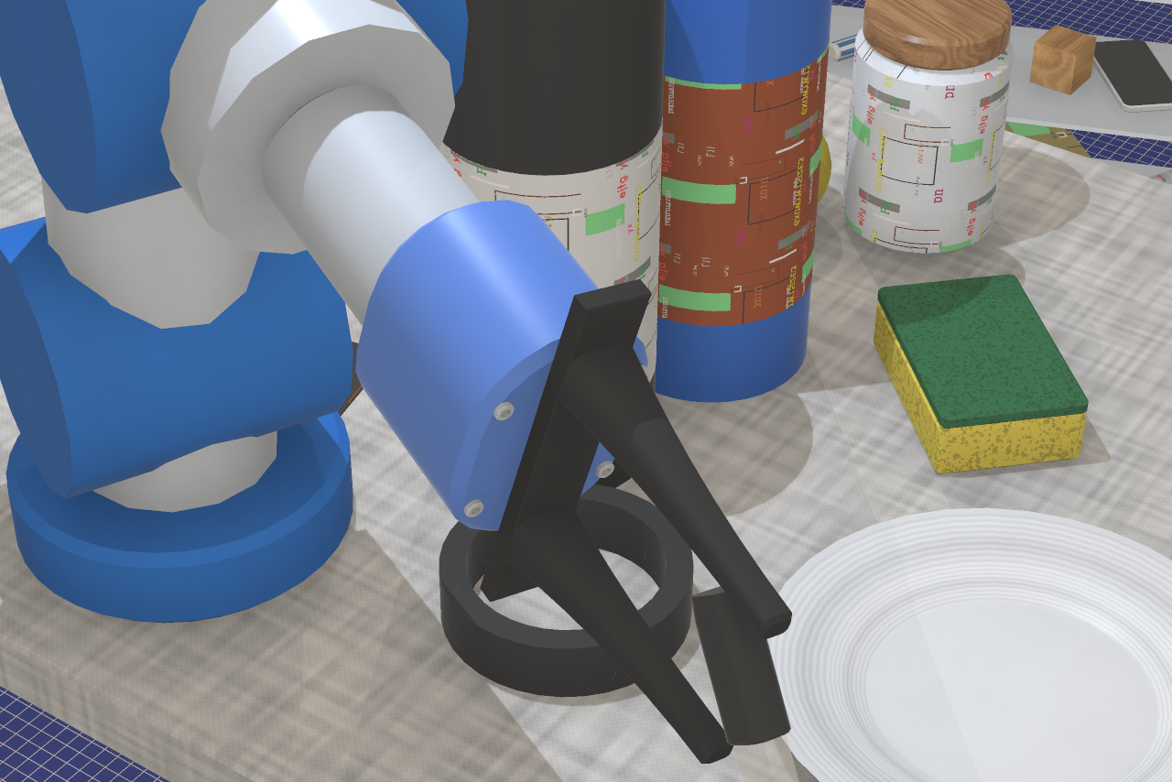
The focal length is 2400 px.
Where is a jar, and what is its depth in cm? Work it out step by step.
Position in the image: (927, 123)
Endpoints: (849, 119), (1004, 131)
Span in the image = √((1004 - 849)² + (131 - 119)²) = 155 px
Physical span ≈ 7.0 cm
Distance = focal length × physical span / span in the image = 2400 × 7.0 / 155 = 108.4 cm
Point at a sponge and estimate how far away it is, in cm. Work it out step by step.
Position in the image: (979, 374)
Endpoints: (893, 382), (1065, 362)
Span in the image = √((1065 - 893)² + (382 - 362)²) = 173 px
Physical span ≈ 7.3 cm
Distance = focal length × physical span / span in the image = 2400 × 7.3 / 173 = 101.3 cm
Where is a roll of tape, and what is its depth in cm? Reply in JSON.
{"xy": [566, 650], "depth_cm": 86.7}
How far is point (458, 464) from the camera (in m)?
0.577
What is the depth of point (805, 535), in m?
0.956
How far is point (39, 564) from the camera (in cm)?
91.8
